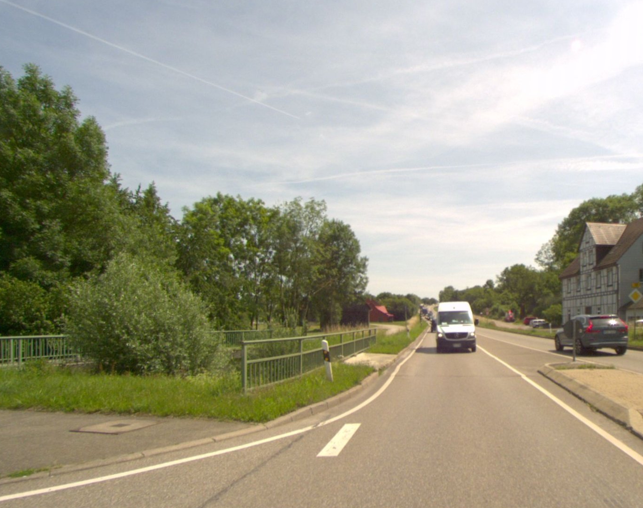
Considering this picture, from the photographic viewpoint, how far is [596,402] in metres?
6.13

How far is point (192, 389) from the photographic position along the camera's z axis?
30.0 ft

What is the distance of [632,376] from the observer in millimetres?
9193

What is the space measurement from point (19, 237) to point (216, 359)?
15644 mm

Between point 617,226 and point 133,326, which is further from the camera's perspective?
point 617,226

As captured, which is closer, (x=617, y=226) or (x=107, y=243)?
(x=107, y=243)

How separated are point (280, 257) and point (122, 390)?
34.7m

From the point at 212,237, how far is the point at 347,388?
27.1 m

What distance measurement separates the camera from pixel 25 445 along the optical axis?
658 cm

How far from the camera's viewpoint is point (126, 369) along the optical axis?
12.9 metres

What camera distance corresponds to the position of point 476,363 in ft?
48.2

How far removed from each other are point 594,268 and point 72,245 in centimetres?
4943

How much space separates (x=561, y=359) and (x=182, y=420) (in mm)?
13219

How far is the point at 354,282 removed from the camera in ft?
166

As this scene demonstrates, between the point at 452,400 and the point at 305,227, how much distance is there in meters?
29.9

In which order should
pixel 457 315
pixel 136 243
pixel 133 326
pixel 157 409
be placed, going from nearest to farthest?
pixel 157 409 → pixel 133 326 → pixel 457 315 → pixel 136 243

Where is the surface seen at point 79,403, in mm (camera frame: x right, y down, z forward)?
(-4047, 2689, 8540)

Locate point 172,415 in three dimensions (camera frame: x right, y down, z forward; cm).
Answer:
(-227, 262, 740)

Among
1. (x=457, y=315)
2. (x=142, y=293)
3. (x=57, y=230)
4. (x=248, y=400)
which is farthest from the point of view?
(x=57, y=230)

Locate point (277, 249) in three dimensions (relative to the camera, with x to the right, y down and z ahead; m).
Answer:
(-3.08, -0.17, 37.63)

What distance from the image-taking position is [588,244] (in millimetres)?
48789

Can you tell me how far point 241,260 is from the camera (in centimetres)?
4186
